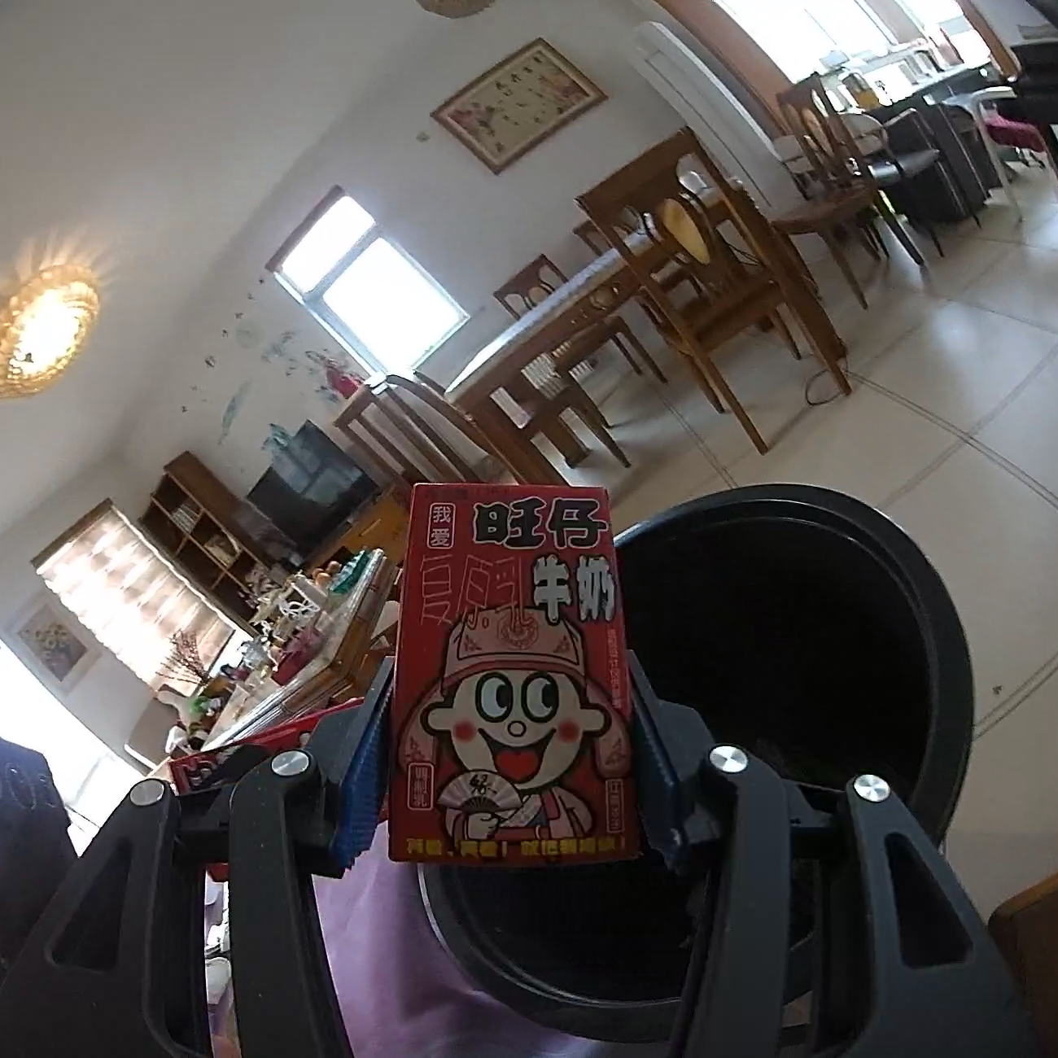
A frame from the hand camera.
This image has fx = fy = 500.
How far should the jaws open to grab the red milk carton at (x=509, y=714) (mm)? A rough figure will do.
~48 mm
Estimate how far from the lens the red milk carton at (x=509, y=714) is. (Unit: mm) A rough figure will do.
~96 mm
